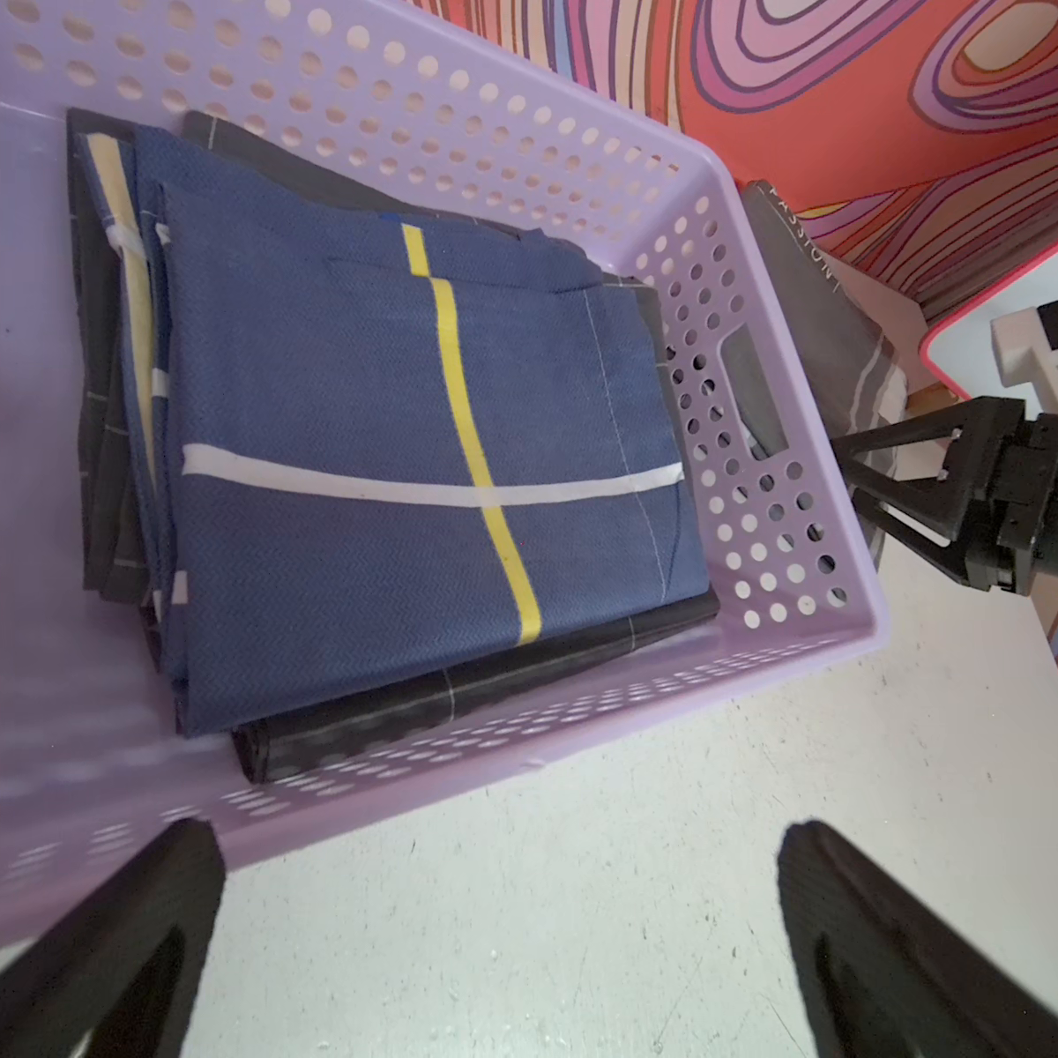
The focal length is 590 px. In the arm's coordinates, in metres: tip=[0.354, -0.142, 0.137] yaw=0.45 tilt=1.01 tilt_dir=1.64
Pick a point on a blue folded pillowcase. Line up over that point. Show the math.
Blue folded pillowcase: at (381, 459)
Spot straight below the gripper: (300, 836)
Gap right in the image ≈ 0.001 m
Gap up in the image ≈ 0.108 m
Image right, in the arm's axes = (cos(yaw), sin(yaw)) = (cos(0.45), sin(0.45)) = (0.900, 0.435)
Image up, in the arm's axes = (-sin(yaw), cos(yaw)) = (-0.435, 0.900)
Move = gap right × image right + gap up × image up = 0.001 × (0.900, 0.435) + 0.108 × (-0.435, 0.900) = (-0.046, 0.098) m
Goal = tip + move = (0.354, -0.142) + (-0.046, 0.098) = (0.308, -0.044) m
Distance to move = √((-0.046)² + 0.098²) = 0.108 m
Lined up already (within 0.02 m)? 0.108 ≥ 0.02, so no
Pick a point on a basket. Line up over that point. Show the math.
Basket: at (381, 100)
Spot straight below the gripper: (300, 836)
Gap right in the image ≈ -0.017 m, after correcting for the viewing angle (in raw pixels, the point is right of the landing spot)
Gap up in the image ≈ 0.258 m
Image right, in the arm's axes = (cos(yaw), sin(yaw)) = (cos(0.45), sin(0.45)) = (0.900, 0.435)
Image up, in the arm's axes = (-sin(yaw), cos(yaw)) = (-0.435, 0.900)
Move = gap right × image right + gap up × image up = -0.017 × (0.900, 0.435) + 0.258 × (-0.435, 0.900) = (-0.128, 0.225) m
Goal = tip + move = (0.354, -0.142) + (-0.128, 0.225) = (0.226, 0.083) m
Distance to move = √((-0.128)² + 0.225²) = 0.259 m
Lined up already (within 0.02 m)? 0.259 ≥ 0.02, so no
